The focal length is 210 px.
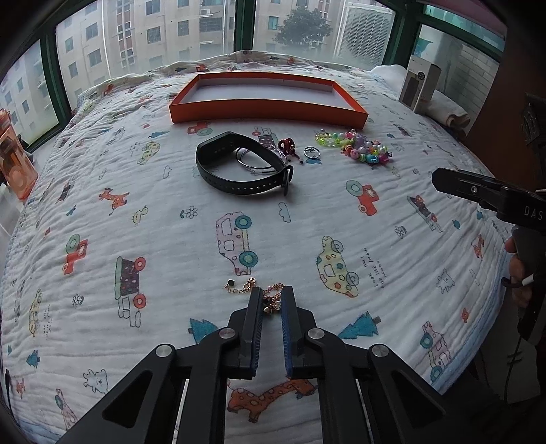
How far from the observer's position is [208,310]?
124 millimetres

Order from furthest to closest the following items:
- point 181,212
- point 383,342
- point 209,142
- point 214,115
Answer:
point 214,115, point 209,142, point 181,212, point 383,342

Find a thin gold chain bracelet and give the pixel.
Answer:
(239, 287)

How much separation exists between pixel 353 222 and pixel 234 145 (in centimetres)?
14.3

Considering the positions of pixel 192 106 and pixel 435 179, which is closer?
pixel 435 179

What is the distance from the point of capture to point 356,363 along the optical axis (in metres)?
0.061

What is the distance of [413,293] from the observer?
136mm

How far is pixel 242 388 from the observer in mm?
96

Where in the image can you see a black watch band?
(239, 167)

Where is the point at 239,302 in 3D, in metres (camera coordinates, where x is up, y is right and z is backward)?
(-0.042, -0.022, -0.129)

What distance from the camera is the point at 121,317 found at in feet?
0.366

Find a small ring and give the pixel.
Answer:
[311,153]

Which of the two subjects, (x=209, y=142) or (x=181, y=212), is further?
(x=209, y=142)

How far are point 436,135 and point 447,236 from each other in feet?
1.243

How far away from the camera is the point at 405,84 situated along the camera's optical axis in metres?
0.398

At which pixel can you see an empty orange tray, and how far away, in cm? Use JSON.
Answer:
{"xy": [266, 113], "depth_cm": 26.2}

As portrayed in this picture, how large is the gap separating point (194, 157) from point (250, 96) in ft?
0.681

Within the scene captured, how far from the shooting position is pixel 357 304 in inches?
5.19

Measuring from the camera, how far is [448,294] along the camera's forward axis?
0.134 metres

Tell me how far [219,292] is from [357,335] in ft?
0.314

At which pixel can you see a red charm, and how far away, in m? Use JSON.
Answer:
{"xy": [286, 145], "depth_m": 0.211}

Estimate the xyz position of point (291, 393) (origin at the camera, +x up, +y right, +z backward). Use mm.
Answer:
(-89, 10, -95)
